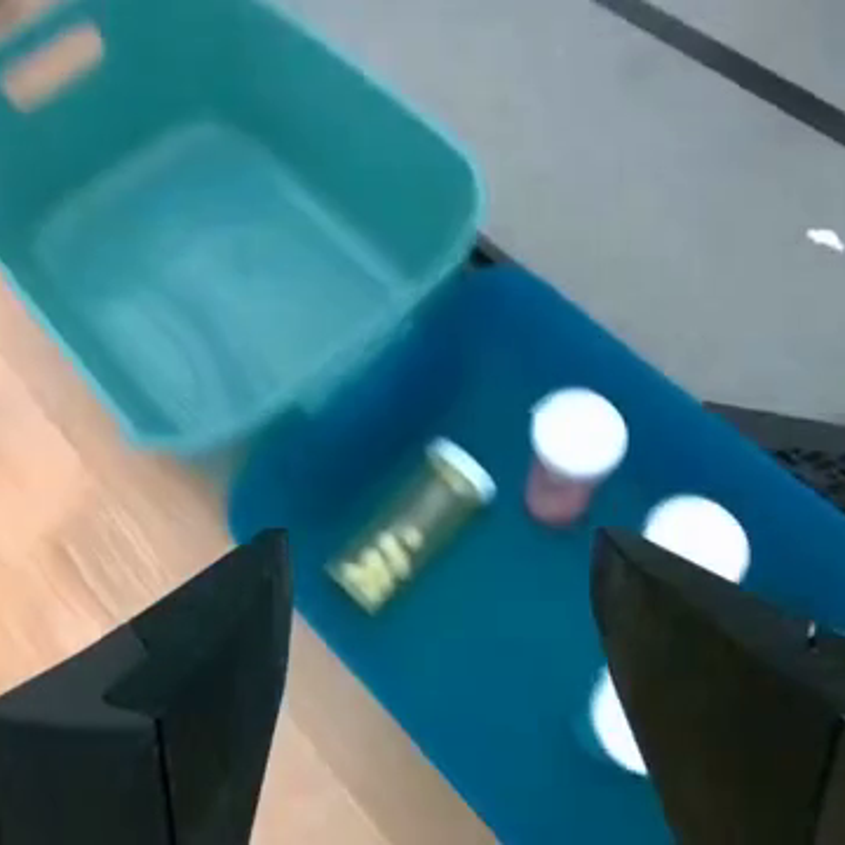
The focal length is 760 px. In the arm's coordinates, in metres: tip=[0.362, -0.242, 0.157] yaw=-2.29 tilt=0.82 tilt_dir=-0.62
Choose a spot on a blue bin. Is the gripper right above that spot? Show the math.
Blue bin: at (475, 658)
Where the gripper would land: (451, 694)
Offset right in the picture ≈ 0.009 m
Offset up in the picture ≈ 0.011 m
Picture right, in the arm's axes = (cos(yaw), sin(yaw)) = (cos(-2.29), sin(-2.29)) = (-0.659, -0.752)
Picture up, in the arm's axes = (-sin(yaw), cos(yaw)) = (0.752, -0.659)
Move = offset right × picture right + offset up × picture up = 0.009 × (-0.659, -0.752) + 0.011 × (0.752, -0.659) = (0.002, -0.014) m
Target = tip + move = (0.362, -0.242) + (0.002, -0.014) = (0.364, -0.256) m
Distance to move = √(0.002² + (-0.014)²) = 0.014 m
Lined up (within 0.02 m)? 0.014 < 0.02, so yes
